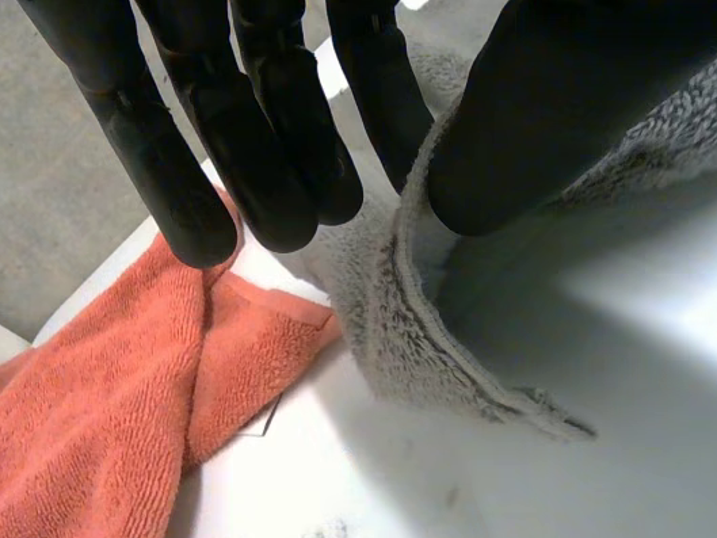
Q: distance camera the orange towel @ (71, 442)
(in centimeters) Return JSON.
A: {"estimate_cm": 23}
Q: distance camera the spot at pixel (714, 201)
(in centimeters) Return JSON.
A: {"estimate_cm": 16}
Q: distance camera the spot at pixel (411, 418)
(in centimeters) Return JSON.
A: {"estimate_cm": 18}
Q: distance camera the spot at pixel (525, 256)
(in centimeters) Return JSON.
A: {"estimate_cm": 19}
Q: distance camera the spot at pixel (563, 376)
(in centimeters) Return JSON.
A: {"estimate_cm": 15}
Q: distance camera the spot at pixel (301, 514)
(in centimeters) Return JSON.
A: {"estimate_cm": 18}
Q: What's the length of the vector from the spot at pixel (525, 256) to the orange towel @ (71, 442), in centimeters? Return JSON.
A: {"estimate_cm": 21}
